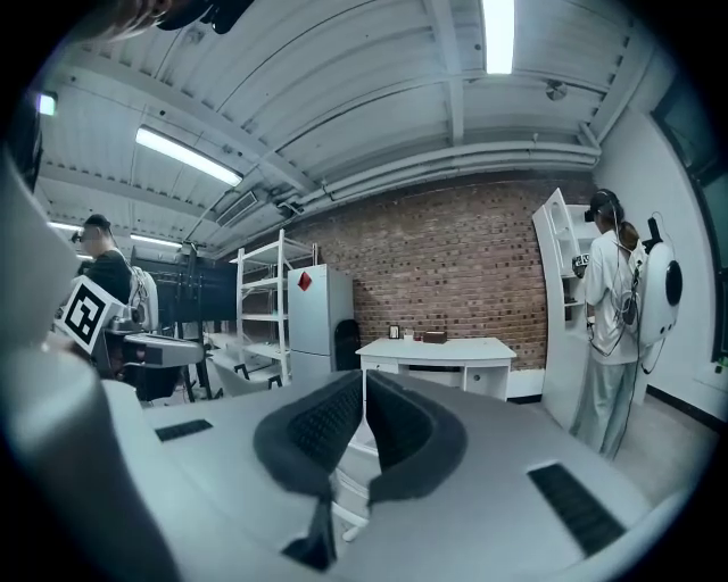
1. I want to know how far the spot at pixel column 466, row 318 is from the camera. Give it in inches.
The distance between the lens and the spot at pixel column 466, row 318 is 59 in.
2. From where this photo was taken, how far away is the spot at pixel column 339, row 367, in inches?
The spot at pixel column 339, row 367 has a depth from the camera of 59 in.
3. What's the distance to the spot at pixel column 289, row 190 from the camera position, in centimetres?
From where the picture was taken, the spot at pixel column 289, row 190 is about 207 cm away.
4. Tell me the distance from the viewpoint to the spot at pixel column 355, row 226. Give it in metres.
The distance between the lens and the spot at pixel column 355, row 226 is 2.08 m.
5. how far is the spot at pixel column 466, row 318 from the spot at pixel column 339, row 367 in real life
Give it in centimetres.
Between the spot at pixel column 339, row 367 and the spot at pixel column 466, row 318, the distance is 130 cm.
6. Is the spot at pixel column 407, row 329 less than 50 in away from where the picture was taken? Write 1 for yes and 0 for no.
0
